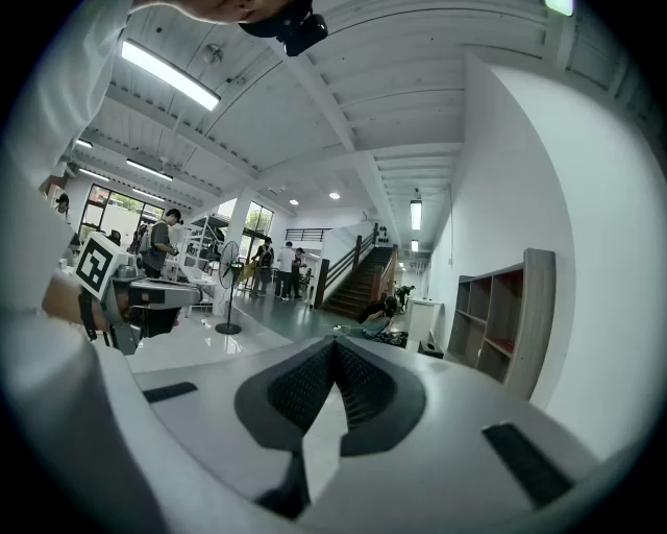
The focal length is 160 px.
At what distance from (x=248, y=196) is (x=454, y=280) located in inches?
154.91

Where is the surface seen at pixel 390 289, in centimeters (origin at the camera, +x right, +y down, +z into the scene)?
(182.7, 94.3, 518.1)

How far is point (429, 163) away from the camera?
1.799 meters

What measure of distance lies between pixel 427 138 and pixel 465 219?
3.179ft

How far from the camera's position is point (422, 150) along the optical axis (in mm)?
1620

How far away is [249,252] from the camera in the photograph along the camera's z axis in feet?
24.271

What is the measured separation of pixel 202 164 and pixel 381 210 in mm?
3958

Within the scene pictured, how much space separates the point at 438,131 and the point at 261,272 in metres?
4.886

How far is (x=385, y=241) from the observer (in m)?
7.652

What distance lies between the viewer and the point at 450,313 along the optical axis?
5.354 ft

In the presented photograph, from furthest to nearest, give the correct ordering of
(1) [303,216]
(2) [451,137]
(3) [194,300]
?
(1) [303,216] → (3) [194,300] → (2) [451,137]

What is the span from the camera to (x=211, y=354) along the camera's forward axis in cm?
142.3

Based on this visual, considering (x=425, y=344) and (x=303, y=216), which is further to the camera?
(x=303, y=216)

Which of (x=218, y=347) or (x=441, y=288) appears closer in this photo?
(x=218, y=347)

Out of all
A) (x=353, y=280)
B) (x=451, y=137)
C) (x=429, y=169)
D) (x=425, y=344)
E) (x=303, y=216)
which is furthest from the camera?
(x=303, y=216)

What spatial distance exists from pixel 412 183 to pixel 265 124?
7.814 feet

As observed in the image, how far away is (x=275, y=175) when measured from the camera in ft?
7.890

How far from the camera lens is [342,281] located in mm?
5103

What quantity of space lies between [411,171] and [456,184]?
2.340 feet

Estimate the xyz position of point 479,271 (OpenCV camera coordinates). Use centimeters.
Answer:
(106.2, 7.3, 93.1)

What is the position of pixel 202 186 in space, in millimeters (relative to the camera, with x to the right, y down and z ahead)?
(-3553, -2006, 3181)

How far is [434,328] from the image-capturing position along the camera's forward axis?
2515 millimetres

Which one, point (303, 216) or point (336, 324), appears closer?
point (336, 324)
